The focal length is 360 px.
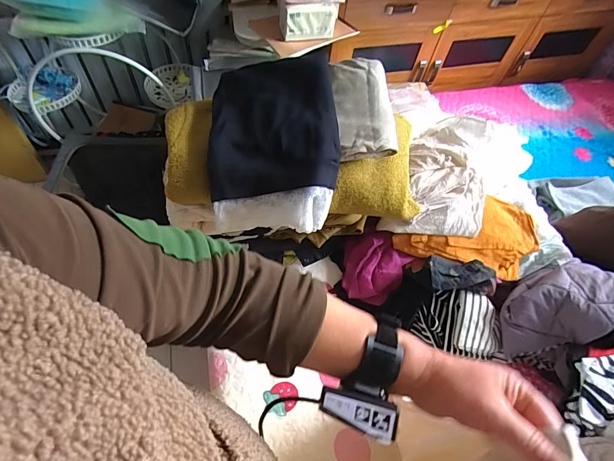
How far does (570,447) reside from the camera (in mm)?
305

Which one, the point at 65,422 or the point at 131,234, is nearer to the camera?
the point at 65,422

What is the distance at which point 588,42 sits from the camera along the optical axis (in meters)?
1.664

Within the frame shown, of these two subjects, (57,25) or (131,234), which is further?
(57,25)

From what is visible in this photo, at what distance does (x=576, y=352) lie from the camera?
86.6cm

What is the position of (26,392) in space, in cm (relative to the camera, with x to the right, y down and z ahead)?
(-11.0, 6.4, 13.3)

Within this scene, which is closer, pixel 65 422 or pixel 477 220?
pixel 65 422

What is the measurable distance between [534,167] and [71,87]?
68.64 inches

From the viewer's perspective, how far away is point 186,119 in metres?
0.813

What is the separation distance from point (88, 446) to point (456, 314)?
2.915 ft

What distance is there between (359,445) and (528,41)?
65.96 inches

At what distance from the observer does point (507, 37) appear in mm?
1533

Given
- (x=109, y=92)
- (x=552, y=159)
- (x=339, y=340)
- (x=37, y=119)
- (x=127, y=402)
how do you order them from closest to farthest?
(x=127, y=402), (x=339, y=340), (x=37, y=119), (x=552, y=159), (x=109, y=92)

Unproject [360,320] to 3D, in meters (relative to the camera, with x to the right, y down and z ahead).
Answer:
(0.049, 0.084, 0.344)

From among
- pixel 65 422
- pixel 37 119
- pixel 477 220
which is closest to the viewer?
pixel 65 422

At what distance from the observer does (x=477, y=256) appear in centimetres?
93.9

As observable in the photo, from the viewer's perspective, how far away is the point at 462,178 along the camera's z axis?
972mm

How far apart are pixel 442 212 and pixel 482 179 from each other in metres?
0.160

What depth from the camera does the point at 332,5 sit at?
1073 mm

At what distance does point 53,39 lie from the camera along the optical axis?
1056 millimetres

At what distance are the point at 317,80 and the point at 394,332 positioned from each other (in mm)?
580

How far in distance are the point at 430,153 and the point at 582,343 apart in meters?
0.548

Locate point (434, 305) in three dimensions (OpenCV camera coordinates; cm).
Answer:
(31.2, 18.5, 92.5)
